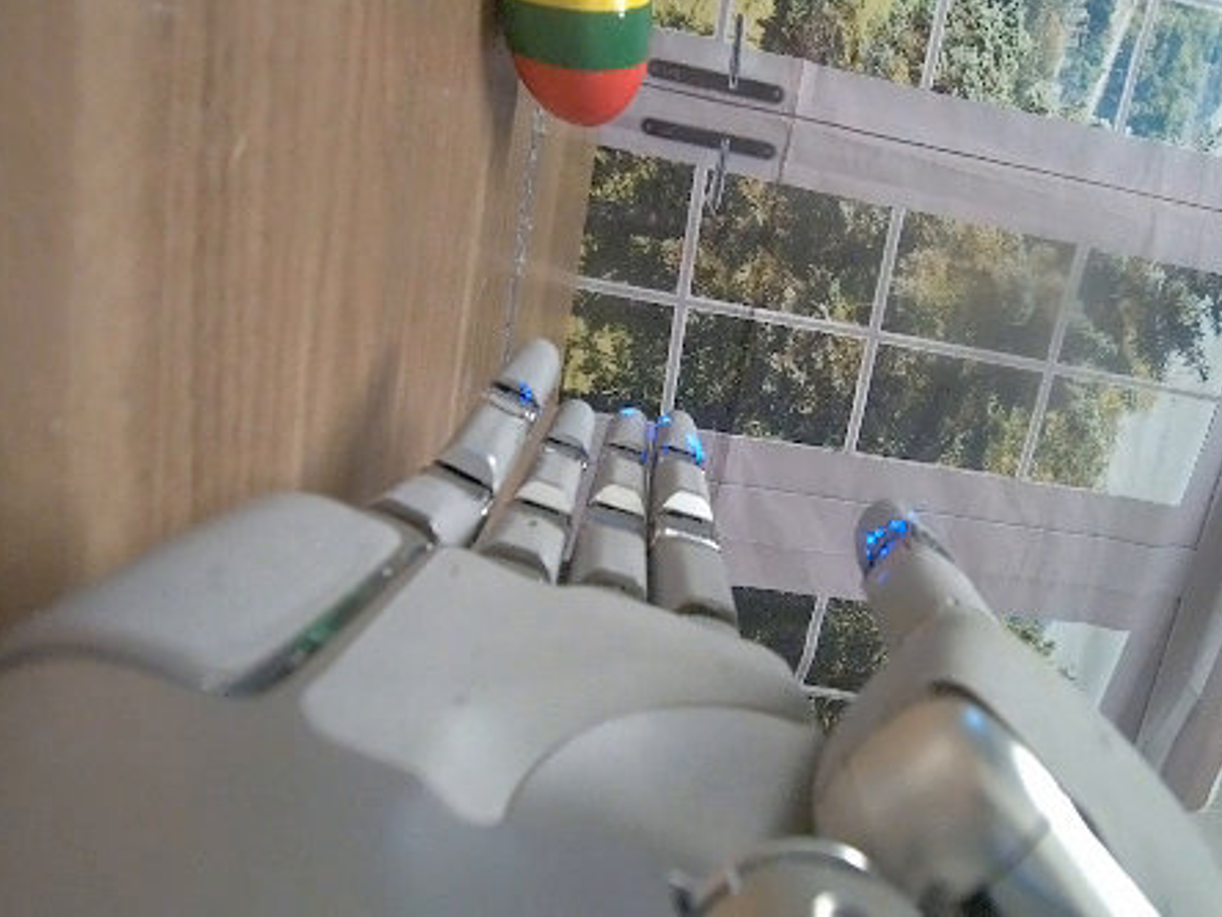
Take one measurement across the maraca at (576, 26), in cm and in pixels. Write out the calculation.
Real size ~ 5.3 cm
Opposite edges: (505, 26), (650, 26)
Size in pixels = 650 - 505 = 145 px
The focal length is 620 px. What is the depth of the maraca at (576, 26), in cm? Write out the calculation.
Depth = focal length * real size / size in pixels = 620 * 5.3 / 145 = 22.7 cm
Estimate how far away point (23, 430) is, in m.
0.079
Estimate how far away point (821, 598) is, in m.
0.681
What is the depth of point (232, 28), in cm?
10.2
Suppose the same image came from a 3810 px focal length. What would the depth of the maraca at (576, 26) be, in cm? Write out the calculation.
Depth = focal length * real size / size in pixels = 3810 * 5.3 / 145 = 139.3 cm
